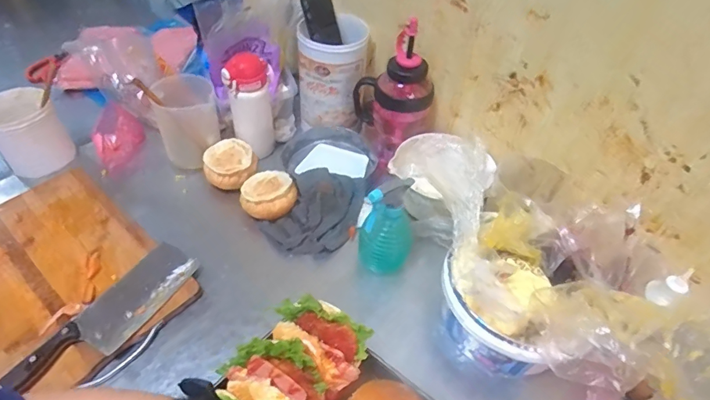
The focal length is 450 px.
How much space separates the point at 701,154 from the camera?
549 mm

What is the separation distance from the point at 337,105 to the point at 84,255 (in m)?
0.50

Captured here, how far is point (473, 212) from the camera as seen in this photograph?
0.64m

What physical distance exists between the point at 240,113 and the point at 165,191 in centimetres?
19.2

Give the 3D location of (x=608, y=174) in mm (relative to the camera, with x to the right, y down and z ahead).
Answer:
(352, -35, 640)

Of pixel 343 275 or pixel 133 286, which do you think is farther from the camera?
pixel 343 275

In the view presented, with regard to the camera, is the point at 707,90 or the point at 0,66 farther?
the point at 0,66

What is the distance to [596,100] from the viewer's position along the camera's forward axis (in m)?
0.60

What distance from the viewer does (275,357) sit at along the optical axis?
0.50 metres

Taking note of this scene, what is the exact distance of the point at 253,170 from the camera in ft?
2.62

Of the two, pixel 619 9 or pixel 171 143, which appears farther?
pixel 171 143

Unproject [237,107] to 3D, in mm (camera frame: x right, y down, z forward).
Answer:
(-209, -163, 792)

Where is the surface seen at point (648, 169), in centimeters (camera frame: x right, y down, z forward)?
(38.1, -3.9, 60.0)

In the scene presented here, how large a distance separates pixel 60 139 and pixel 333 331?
2.788 ft

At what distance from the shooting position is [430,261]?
2.360 ft

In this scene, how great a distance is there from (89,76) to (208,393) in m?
0.96

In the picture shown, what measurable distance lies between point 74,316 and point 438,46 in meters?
0.67

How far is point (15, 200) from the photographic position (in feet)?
2.42

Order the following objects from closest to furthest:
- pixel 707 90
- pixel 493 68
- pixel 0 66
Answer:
pixel 707 90
pixel 493 68
pixel 0 66

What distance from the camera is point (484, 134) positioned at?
29.46 inches

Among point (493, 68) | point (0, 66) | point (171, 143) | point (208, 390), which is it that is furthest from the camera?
point (0, 66)

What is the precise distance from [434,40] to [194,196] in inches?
19.12

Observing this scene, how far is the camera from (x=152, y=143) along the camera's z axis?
849mm
